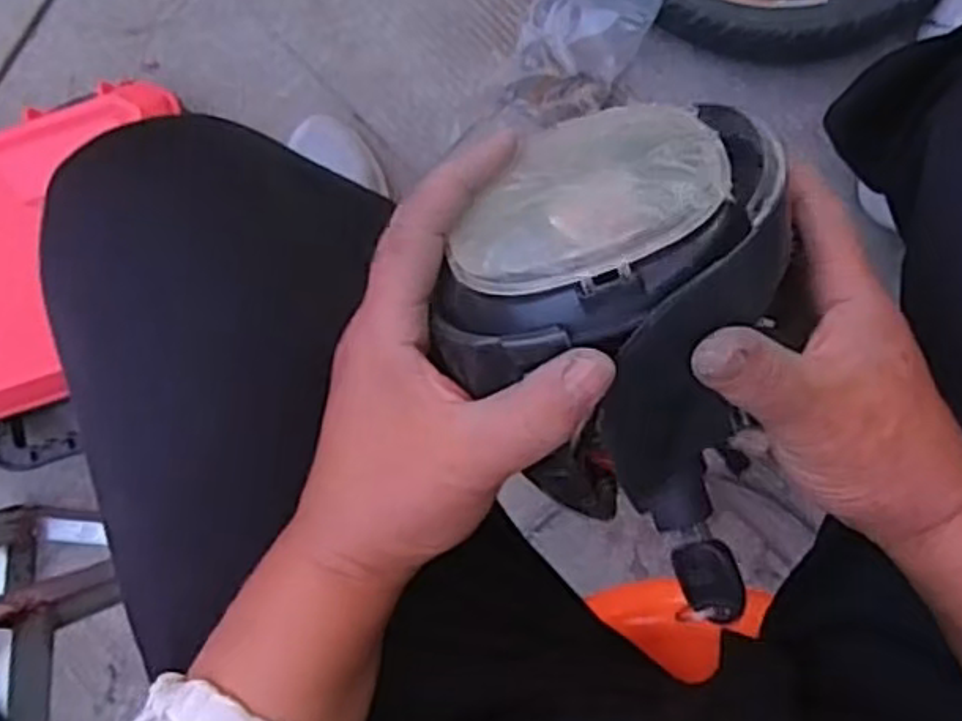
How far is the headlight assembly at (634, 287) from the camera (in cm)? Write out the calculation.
Edge pixels: (706, 103), (706, 621)
True span ≈ 17.5 cm
Apparent span = 621 - 103 = 518 px
Focal length ≈ 910 px
Distance = focal length * true span / apparent span = 910 * 17.5 / 518 = 30.7 cm
